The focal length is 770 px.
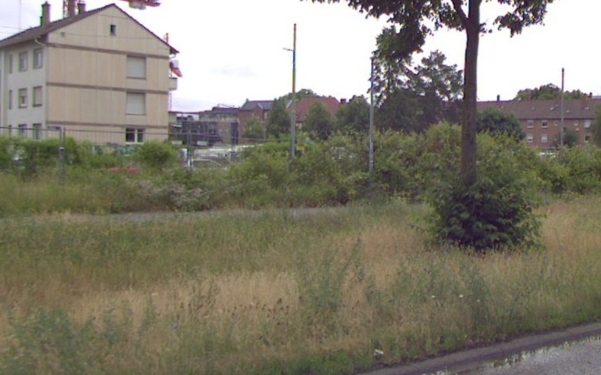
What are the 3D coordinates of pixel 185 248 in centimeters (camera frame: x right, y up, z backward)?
(-168, -86, -1168)

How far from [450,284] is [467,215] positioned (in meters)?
4.63

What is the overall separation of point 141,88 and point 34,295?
181 ft

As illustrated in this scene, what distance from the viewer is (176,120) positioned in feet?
214

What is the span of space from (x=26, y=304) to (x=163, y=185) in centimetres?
1214

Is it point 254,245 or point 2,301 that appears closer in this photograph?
point 2,301

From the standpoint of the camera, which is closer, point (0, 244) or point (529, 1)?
point (0, 244)

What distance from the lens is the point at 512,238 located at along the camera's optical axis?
39.4 ft

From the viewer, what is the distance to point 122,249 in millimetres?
11404

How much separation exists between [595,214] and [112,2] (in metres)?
49.7

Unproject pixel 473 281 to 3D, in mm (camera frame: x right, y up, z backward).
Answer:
(1869, -972, -8225)

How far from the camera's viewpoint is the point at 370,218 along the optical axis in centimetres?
1513

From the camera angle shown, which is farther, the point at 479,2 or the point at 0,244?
the point at 479,2

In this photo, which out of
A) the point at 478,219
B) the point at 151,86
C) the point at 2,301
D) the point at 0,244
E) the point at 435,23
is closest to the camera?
the point at 2,301

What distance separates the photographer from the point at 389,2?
14138 mm

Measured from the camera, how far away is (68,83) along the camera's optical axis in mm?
59094

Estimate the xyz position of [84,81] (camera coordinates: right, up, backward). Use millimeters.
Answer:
(-16186, 7784, -59859)

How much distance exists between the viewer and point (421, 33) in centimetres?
1375

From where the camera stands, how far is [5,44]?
62698 millimetres

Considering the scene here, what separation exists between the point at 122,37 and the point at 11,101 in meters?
10.5

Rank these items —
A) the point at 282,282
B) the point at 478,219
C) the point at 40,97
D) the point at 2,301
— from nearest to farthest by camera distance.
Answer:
the point at 282,282 < the point at 2,301 < the point at 478,219 < the point at 40,97

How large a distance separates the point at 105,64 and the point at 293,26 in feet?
70.5

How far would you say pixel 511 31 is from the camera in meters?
13.8
